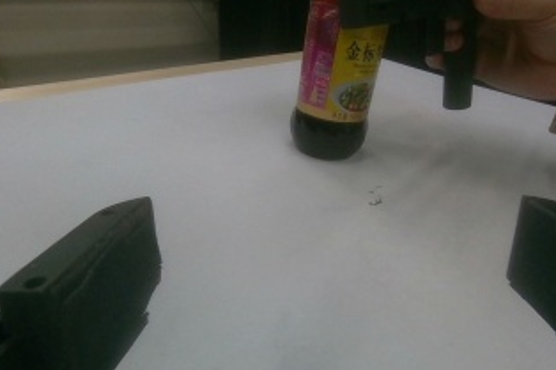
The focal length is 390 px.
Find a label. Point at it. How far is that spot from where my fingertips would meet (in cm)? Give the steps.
Where the fingertips would meet: pixel (328, 213), depth ≈ 11.4 cm
Label: pixel (340, 50), depth ≈ 27.1 cm
Ahead = object depth - fingertip depth = 27.1 - 11.4 = 15.7 cm
Right of the fingertips ≈ 2.2 cm
Down from the fingertips ≈ -10.4 cm
Total distance = sqrt(ahead^2 + right^2 + down^2) = sqrt(15.7^2 + 2.2^2 + (-10.4)^2) = 19.0 cm
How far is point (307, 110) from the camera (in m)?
0.301
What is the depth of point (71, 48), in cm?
137.0
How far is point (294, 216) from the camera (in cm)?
24.9
